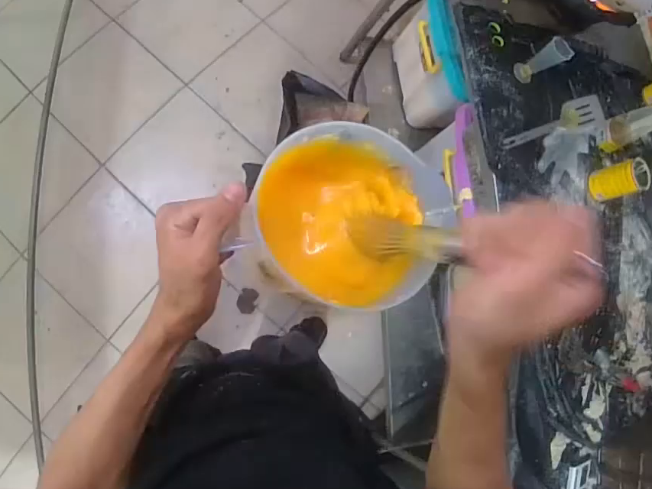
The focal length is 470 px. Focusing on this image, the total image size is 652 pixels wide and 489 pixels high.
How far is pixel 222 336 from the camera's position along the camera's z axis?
1.49 m

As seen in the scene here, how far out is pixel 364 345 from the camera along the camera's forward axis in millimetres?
1515

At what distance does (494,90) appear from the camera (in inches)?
34.36

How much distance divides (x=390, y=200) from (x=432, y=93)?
1.03 metres

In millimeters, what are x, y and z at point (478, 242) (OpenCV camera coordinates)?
(95, -1, 284)

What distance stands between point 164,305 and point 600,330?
3.028 ft

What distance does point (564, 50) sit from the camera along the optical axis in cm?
78.8

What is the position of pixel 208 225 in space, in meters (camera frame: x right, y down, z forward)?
(-0.083, -0.014, 0.324)

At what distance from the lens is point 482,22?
2.930 feet

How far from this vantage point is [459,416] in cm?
31.3

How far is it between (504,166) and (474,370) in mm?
663

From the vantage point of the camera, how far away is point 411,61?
1.39 m

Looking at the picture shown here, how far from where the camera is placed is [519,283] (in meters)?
0.24

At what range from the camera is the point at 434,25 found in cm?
119.2

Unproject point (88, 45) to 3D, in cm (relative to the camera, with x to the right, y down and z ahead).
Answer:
(-79.1, -66.9, 133.2)
